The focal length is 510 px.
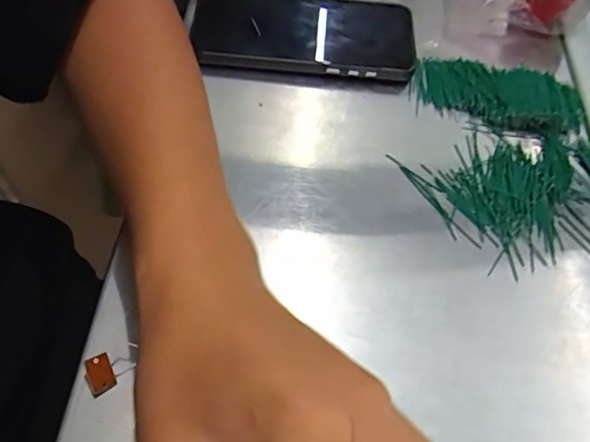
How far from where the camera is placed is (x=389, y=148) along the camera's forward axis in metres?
0.345

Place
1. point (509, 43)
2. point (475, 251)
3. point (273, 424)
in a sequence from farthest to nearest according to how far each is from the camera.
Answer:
1. point (509, 43)
2. point (475, 251)
3. point (273, 424)

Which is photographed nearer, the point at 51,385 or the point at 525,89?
the point at 51,385

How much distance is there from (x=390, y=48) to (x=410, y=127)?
68 millimetres

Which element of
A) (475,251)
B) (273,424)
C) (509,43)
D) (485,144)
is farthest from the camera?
(509,43)

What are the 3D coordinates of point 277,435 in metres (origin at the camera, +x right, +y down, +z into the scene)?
(-0.005, 0.064, 0.151)

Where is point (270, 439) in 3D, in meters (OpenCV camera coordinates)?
(-0.007, 0.066, 0.152)

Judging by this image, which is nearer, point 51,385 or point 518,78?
point 51,385

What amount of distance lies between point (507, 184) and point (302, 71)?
15.9 cm

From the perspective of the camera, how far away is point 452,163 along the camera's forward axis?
0.343m

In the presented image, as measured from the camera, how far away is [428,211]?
32.2cm

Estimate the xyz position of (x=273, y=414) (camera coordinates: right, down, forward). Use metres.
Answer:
(-0.007, 0.059, 0.153)

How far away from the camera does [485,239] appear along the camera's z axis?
31.4 cm

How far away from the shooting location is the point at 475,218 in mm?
321

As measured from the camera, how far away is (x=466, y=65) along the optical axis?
390mm

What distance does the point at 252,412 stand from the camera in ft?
0.515

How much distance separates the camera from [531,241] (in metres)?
0.317

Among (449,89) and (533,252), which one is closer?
(533,252)

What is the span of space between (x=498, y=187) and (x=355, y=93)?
0.119 m

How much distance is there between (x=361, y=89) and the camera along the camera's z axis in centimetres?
38.0

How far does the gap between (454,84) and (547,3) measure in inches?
4.61

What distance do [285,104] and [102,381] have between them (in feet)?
0.703

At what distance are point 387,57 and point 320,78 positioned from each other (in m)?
0.050
